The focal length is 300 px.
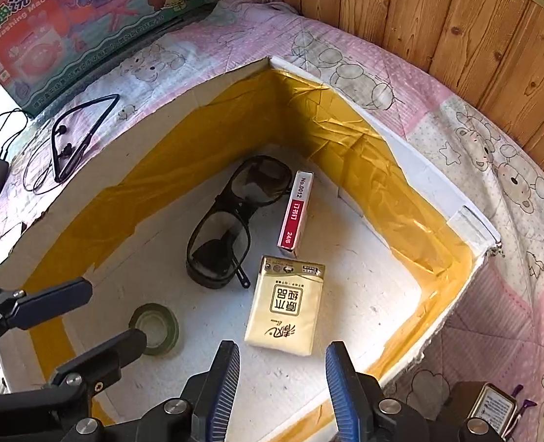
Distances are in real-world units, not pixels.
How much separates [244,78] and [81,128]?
32.2 cm

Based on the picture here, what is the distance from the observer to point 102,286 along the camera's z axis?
0.270 metres

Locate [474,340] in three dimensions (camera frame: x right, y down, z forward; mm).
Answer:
(190, 103, 219)

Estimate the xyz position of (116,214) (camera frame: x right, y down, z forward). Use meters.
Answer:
(-0.135, -0.010, 0.239)

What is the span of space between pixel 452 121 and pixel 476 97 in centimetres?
7.6

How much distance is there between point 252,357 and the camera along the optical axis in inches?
9.15

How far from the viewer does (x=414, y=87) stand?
0.357 meters

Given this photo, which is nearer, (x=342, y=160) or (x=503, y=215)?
(x=342, y=160)

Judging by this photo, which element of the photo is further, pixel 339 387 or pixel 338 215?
pixel 338 215

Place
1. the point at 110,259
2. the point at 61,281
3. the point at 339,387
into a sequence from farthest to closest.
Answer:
the point at 110,259, the point at 61,281, the point at 339,387

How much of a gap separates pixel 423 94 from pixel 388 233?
0.240 m

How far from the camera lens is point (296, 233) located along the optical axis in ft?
0.778

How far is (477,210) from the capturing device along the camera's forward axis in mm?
149

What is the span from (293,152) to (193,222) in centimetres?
12.3

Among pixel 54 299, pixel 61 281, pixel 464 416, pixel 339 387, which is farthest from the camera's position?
pixel 61 281

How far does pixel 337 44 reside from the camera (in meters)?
0.409

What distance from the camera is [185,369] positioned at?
0.231 meters

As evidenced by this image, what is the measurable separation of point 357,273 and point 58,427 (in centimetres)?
24.6

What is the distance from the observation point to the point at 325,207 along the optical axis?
11.32 inches

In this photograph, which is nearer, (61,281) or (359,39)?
(61,281)

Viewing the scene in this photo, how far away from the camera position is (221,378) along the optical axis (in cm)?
8.5

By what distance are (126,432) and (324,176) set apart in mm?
264

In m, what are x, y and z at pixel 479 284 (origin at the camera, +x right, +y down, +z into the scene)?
(0.204, 0.055, 0.241)
